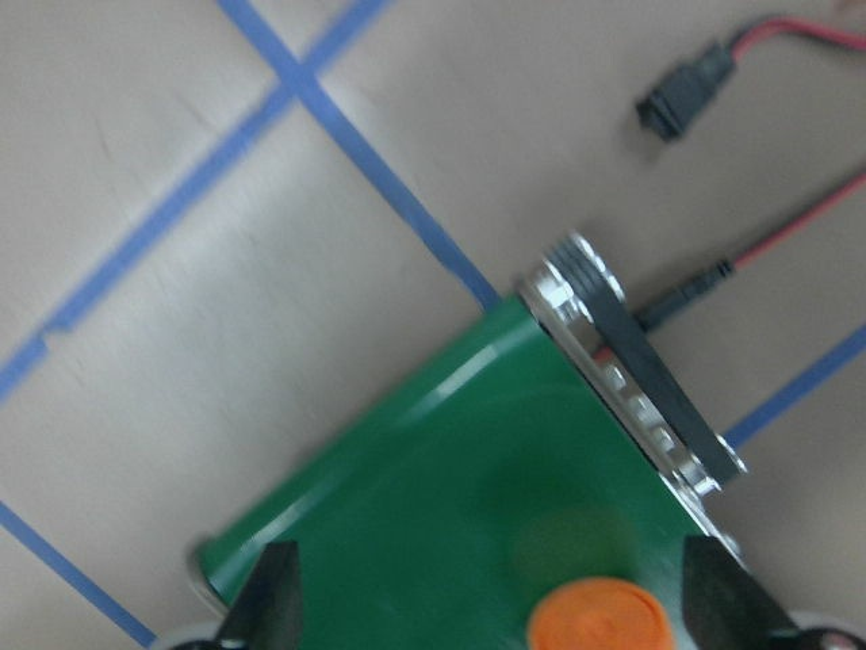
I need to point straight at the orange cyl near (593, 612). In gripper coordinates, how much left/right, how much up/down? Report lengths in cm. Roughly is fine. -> Right by 4 centimetres / down by 5 centimetres.
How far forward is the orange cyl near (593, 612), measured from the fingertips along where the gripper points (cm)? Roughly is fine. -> 6 centimetres.
